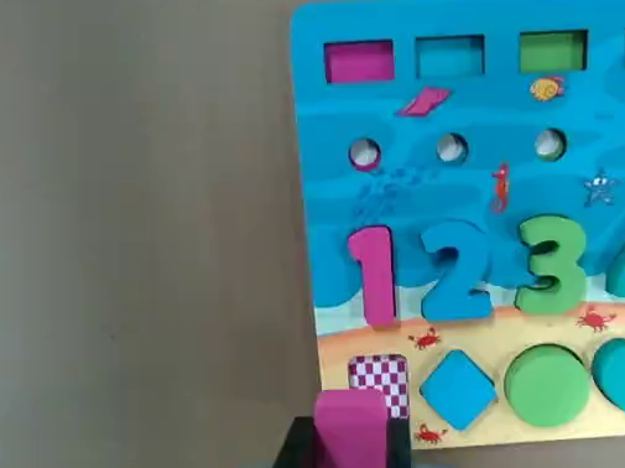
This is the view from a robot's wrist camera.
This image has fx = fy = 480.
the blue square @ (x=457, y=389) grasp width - 28 mm
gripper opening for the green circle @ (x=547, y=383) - 36 mm
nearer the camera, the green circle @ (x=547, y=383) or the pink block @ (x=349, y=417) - the pink block
